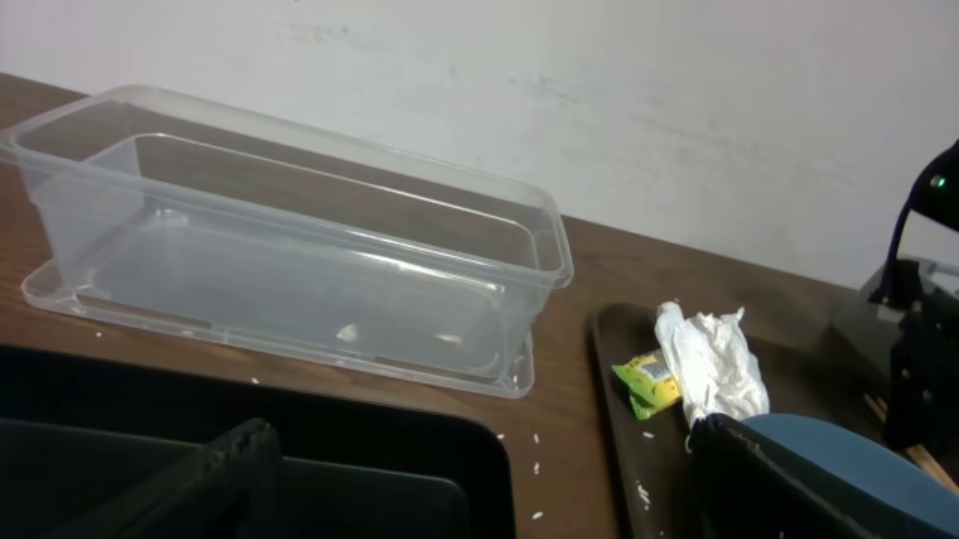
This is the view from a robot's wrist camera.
* **the white tissue paper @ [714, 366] L/R of the gripper:** right
* **fingers to the white tissue paper forward along the gripper's axis (metres):** 0.220
